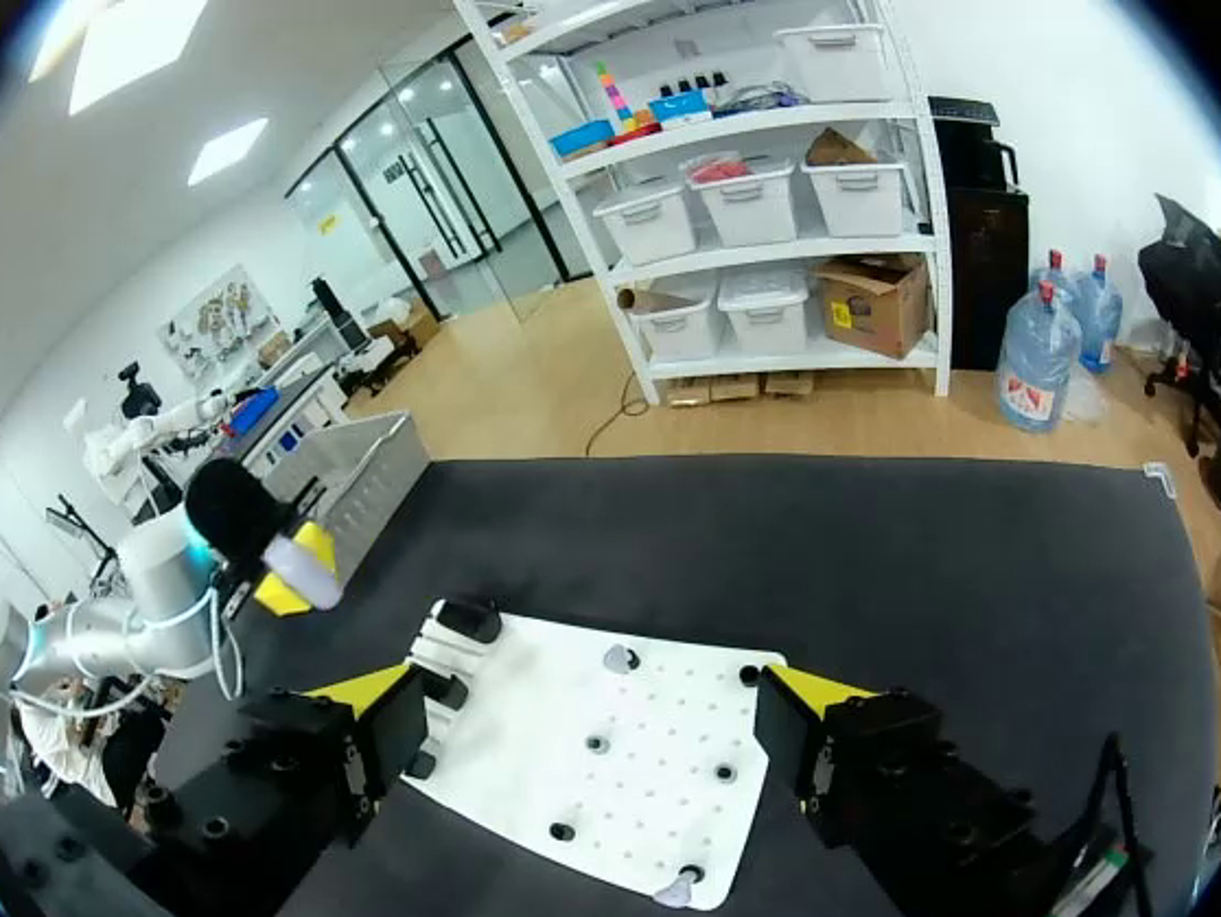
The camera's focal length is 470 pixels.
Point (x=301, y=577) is 16.1 cm above the table.
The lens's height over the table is 27.5 cm.
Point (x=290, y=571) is 16.7 cm above the table.
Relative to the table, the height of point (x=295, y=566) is 16.7 cm.
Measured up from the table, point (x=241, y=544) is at 17.1 cm.
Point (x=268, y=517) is 16.7 cm above the table.
